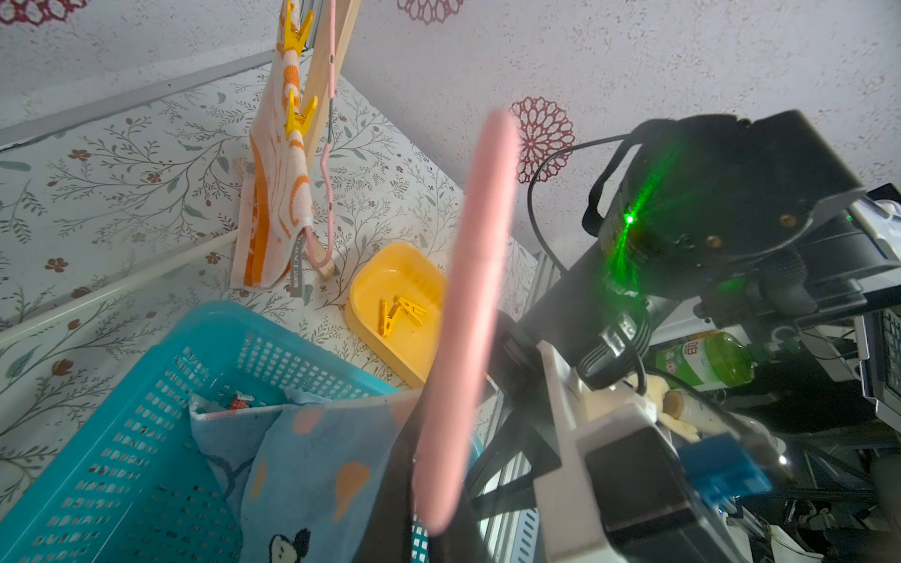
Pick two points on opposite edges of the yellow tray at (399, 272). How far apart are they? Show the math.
True size ≈ 17.0 cm
Opposite edges: (371, 348), (443, 274)
Size in pixels = √((443 − 371)² + (348 − 274)²) = 103 px
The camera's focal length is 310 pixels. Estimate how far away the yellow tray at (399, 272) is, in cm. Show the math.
Depth = focal length × true size ÷ size in pixels = 310 × 17.0 ÷ 103 = 51.2 cm
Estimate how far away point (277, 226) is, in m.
0.331
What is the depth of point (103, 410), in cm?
24.0
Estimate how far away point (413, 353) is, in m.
0.504
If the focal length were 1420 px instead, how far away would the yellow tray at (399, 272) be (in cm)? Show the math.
Depth = focal length × true size ÷ size in pixels = 1420 × 17.0 ÷ 103 = 234.4 cm
